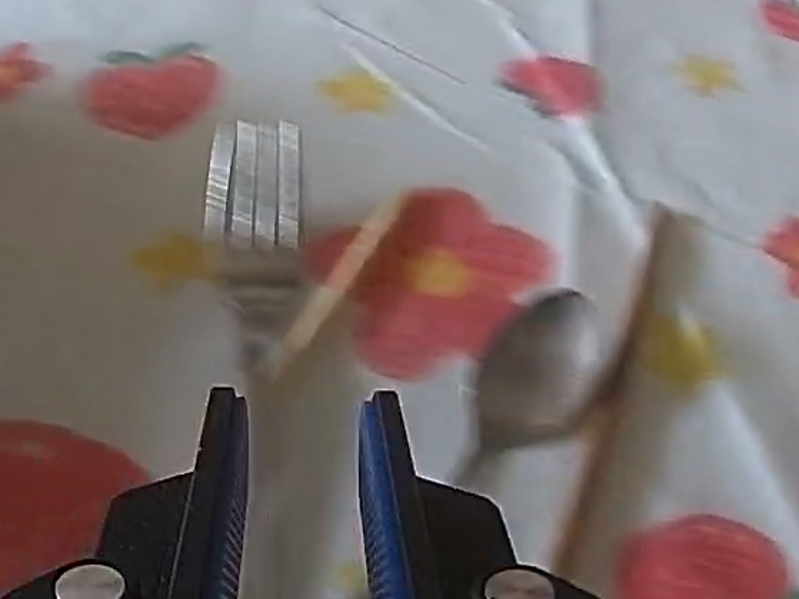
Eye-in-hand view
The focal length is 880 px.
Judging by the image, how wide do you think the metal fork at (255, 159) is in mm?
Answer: 26 mm.
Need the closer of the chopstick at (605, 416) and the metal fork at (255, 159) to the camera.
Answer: The chopstick.
